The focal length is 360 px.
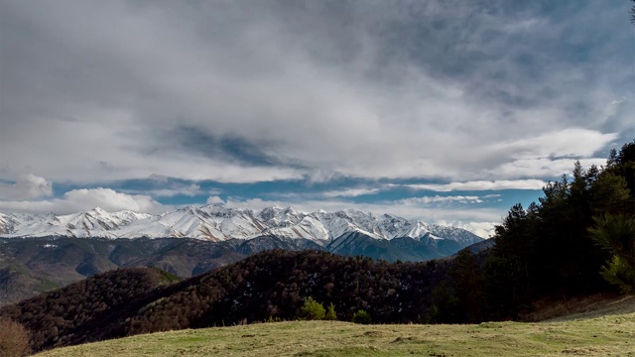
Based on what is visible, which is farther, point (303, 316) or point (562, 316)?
point (303, 316)

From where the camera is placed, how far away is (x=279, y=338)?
25078 millimetres

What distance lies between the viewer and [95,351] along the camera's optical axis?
83.2 feet

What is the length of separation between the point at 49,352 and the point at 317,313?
41.8m

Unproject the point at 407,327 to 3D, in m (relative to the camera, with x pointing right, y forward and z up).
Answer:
(7.13, 28.70, -11.86)

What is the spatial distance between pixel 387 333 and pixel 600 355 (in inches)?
531

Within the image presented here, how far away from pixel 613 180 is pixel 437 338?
3974 cm

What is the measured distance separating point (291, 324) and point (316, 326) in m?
3.30

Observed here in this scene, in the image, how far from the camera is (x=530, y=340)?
16875 millimetres

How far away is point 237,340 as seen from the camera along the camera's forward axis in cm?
2577

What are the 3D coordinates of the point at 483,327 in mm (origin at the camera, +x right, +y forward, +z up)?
(11656, 25344, -10473)

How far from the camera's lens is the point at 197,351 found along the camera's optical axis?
72.3 ft

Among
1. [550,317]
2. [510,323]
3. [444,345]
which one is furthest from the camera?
[550,317]

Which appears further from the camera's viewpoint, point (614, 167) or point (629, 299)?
point (614, 167)

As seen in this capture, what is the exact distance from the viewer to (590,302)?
4256 cm

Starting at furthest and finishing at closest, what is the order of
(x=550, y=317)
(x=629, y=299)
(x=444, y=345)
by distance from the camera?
(x=550, y=317)
(x=629, y=299)
(x=444, y=345)

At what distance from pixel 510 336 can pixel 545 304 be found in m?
43.4

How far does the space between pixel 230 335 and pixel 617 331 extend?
82.9 feet

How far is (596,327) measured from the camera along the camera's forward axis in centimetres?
2070

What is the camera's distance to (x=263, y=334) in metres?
28.2

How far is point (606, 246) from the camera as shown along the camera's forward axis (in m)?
19.0

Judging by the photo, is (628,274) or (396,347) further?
(628,274)

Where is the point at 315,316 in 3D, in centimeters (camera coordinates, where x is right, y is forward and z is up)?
(-42, 6106, -2339)
